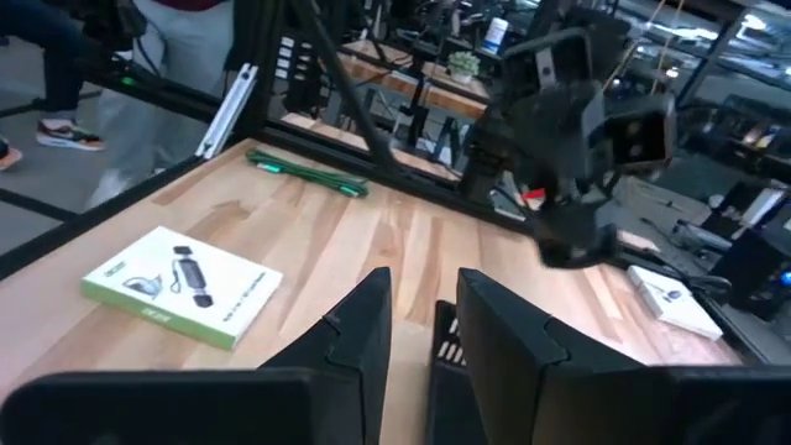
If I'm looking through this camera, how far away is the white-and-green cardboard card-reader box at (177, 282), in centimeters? 30.2 cm
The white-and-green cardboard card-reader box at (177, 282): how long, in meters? 0.117 m
